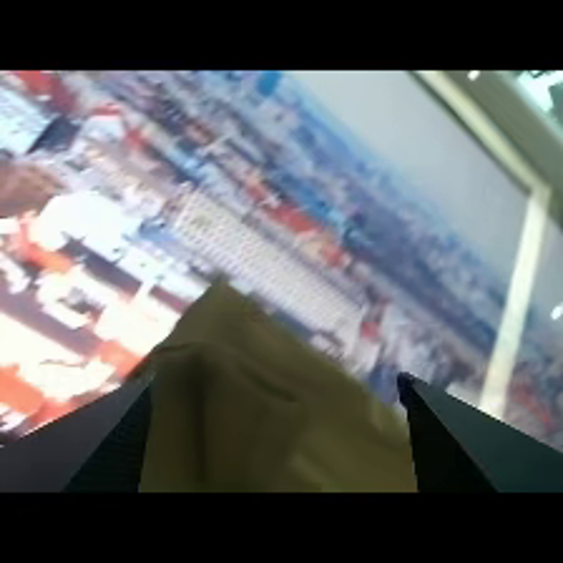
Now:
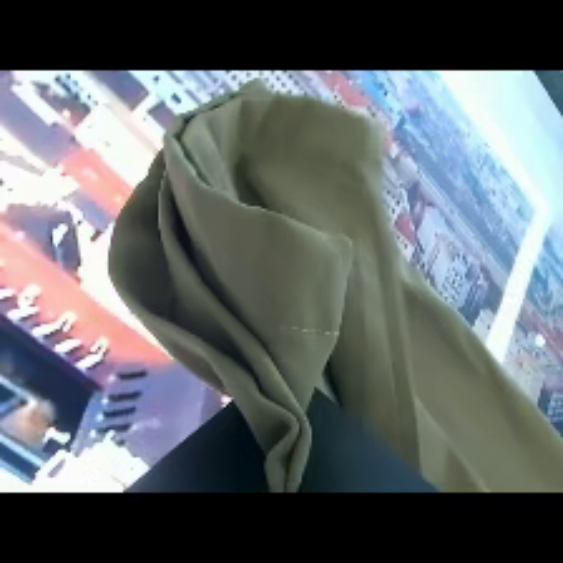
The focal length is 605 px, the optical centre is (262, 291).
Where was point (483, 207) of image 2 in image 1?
[438, 289]
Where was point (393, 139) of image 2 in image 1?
[343, 250]
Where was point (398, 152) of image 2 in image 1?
[349, 261]
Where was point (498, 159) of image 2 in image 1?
[447, 236]
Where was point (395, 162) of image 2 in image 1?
[349, 272]
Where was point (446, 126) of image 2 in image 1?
[390, 221]
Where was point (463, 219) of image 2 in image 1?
[419, 308]
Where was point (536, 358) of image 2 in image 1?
hidden
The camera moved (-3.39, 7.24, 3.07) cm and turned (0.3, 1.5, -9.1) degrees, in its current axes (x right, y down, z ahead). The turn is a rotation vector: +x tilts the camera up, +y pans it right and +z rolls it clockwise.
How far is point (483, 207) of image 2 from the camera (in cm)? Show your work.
Same point in image 1: (438, 289)
Lens distortion: small
Corrected for the turn = (438, 289) rotated by (-0.3, -1.5, 9.1) degrees = (419, 319)
Disparity in y = 319 - 207 = 112 px
Pixels from centre = 319 - 291 = 28 px
Depth = (focal length × move down - pixels from centre × move ahead) / disparity = (605 × 7.24 - 28 × 3.07) / 112 = (4380.2 - 85.96) / 112 = 4294.24 / 112 = 38.3 cm
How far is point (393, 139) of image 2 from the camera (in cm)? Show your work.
Same point in image 1: (343, 250)
Lens distortion: small
Corrected for the turn = (343, 250) rotated by (-0.3, -1.5, 9.1) degrees = (332, 265)
Disparity in y = 265 - 139 = 126 px
Pixels from centre = 265 - 291 = -26 px
Depth = (focal length × move down - pixels from centre × move ahead) / disparity = (605 × 7.24 - (-26) × 3.07) / 126 = (4380.2 - (-79.82)) / 126 = 4460.02 / 126 = 35.4 cm
